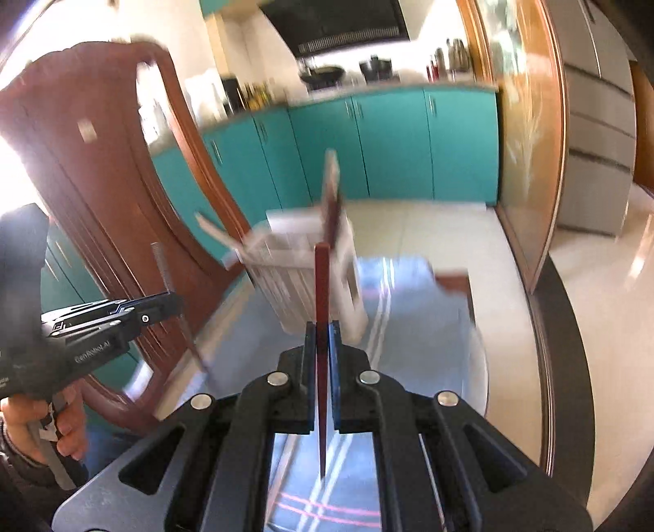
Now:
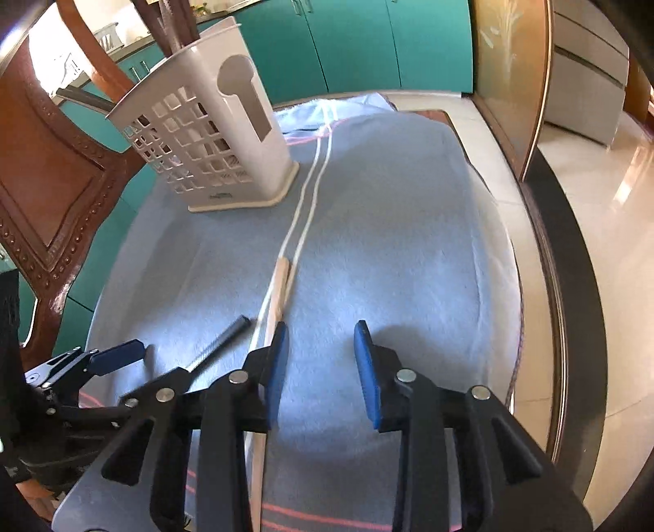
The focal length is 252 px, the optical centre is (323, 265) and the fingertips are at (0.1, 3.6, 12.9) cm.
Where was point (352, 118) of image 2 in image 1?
[406, 287]
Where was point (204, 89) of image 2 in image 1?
[332, 278]
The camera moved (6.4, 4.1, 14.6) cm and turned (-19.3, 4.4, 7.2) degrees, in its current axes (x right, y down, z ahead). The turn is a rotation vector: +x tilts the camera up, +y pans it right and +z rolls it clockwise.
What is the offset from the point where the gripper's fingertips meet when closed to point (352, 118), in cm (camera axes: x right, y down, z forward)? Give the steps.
Match in image 1: (406, 287)
Lens distortion: too large to triangulate
Estimated depth: about 21.8 cm
Right of the camera: about 2.9 cm
Down from the camera: about -14.5 cm
From the fingertips = (right, down, depth) - fingertips = (2.9, -14.5, 21.8) - (0.1, 3.6, 12.9) = (2.8, -18.1, 8.9) cm
Between the fingers? no
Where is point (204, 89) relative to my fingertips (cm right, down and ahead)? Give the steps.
Match in image 1: (332, 278)
Lens distortion: too large to triangulate
Estimated depth: about 12.0 cm
Right of the camera: about -7.7 cm
Down from the camera: about -11.4 cm
From the fingertips = (right, down, depth) - fingertips = (-7.7, -11.4, 12.0) - (0.1, 3.6, 12.9) = (-7.8, -15.0, -0.9) cm
Between the fingers? no
